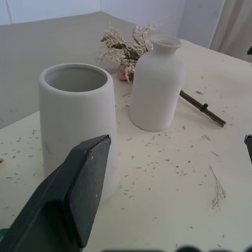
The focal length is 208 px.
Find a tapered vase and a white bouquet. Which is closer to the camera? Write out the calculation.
Tapered vase: pixel (78, 121), depth ≈ 17.2 cm
White bouquet: pixel (125, 47), depth ≈ 43.2 cm
Compare the depths: 17.2 < 43.2
Answer: tapered vase
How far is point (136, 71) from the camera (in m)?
0.305
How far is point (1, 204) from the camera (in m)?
0.217
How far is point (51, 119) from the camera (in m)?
0.166
